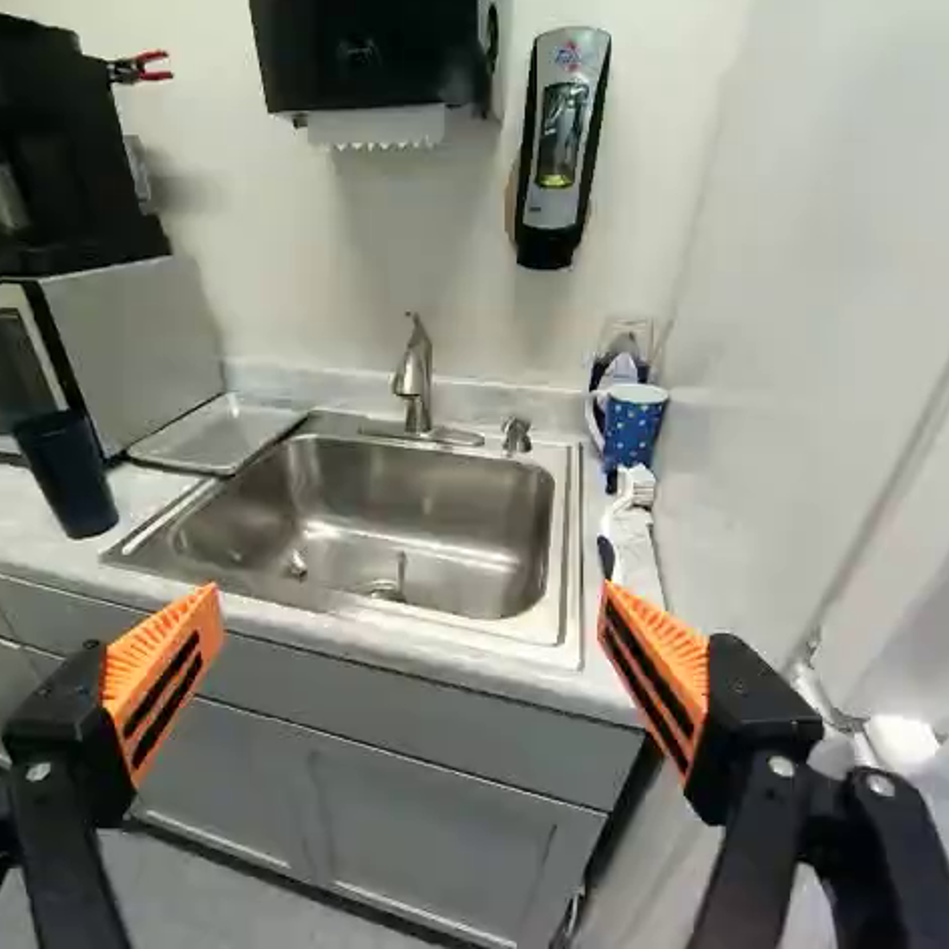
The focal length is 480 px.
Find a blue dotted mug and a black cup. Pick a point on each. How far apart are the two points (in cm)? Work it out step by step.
Blue dotted mug: at (630, 421), depth ≈ 71.9 cm
Black cup: at (67, 475), depth ≈ 60.7 cm
Gap across the image ≈ 77.8 cm
Depth gap = 71.9 - 60.7 = 11.2 cm
Distance = √(gap across the image² + depth gap²) = √(77.8² + 11.2²) = 78.6 cm
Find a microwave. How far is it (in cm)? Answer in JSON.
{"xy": [5, 354], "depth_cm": 69.2}
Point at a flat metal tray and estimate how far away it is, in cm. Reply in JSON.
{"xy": [220, 433], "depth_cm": 93.9}
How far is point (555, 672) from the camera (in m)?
0.47
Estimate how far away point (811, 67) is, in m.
0.36
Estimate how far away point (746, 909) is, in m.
0.08
